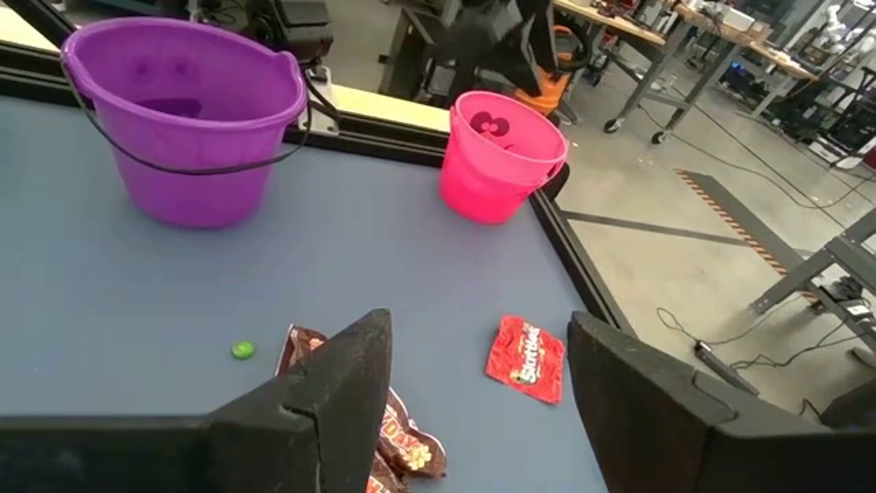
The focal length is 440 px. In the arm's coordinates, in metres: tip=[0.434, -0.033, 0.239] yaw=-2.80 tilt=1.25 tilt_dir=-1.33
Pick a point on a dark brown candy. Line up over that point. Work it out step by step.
Dark brown candy: pixel (412, 449)
Going straight down, the gripper lands: below the picture
Gap right in the picture ≈ 0.036 m
Gap up in the picture ≈ 0.076 m
Picture right, in the arm's axes = (cos(yaw), sin(yaw)) = (cos(-2.80), sin(-2.80)) = (-0.942, -0.335)
Picture up, in the arm's axes = (-sin(yaw), cos(yaw)) = (0.335, -0.942)
Move = gap right · picture right + gap up · picture up = 0.036 · (-0.942, -0.335) + 0.076 · (0.335, -0.942) = (-0.008, -0.084) m
Goal = tip + move = (0.434, -0.033) + (-0.008, -0.084) = (0.426, -0.117) m
Length of the move = √((-0.008)² + (-0.084)²) = 0.084 m
Lined up already (within 0.02 m)? 0.084 ≥ 0.02, so no
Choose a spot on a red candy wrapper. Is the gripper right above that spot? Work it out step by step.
Red candy wrapper: pixel (524, 363)
Going straight down, the gripper lands: below the picture
Gap right in the picture ≈ 0.144 m
Gap up in the picture ≈ 0.180 m
Picture right, in the arm's axes = (cos(yaw), sin(yaw)) = (cos(-2.80), sin(-2.80)) = (-0.942, -0.335)
Picture up, in the arm's axes = (-sin(yaw), cos(yaw)) = (0.335, -0.942)
Move = gap right · picture right + gap up · picture up = 0.144 · (-0.942, -0.335) + 0.180 · (0.335, -0.942) = (-0.075, -0.218) m
Goal = tip + move = (0.434, -0.033) + (-0.075, -0.218) = (0.359, -0.251) m
Length of the move = √((-0.075)² + (-0.218)²) = 0.231 m
Lined up (within 0.02 m)? 0.231 ≥ 0.02, so no
